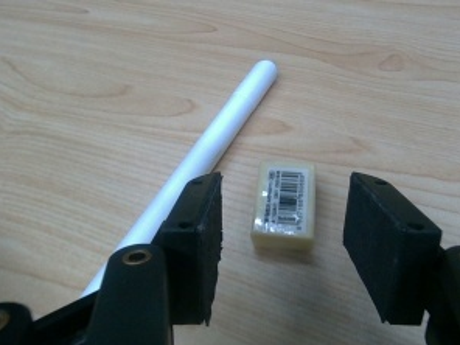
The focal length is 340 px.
Measured in real life, the narrower of the small cream eraser at (285, 204) and the barcode label at (286, 179) is the barcode label.
The barcode label at (286, 179) reaches the white stick at (199, 160) after moving, by the camera's directions, 4cm to the left, 1cm up and 1cm forward.
With the small cream eraser at (285, 204) as the reference, the white stick at (199, 160) lies to the left in the picture.
